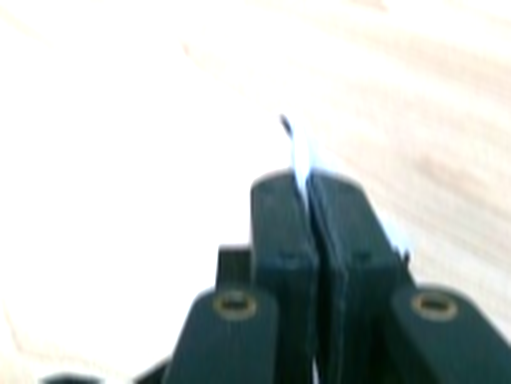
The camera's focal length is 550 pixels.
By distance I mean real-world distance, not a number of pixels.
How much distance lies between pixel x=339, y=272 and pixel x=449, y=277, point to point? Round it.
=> 3 inches
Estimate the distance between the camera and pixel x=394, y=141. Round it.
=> 7 inches
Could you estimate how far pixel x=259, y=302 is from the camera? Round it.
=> 3 inches
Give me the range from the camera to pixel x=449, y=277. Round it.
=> 6 inches
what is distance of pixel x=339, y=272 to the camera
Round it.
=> 3 inches
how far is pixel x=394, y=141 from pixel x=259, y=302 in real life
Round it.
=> 4 inches
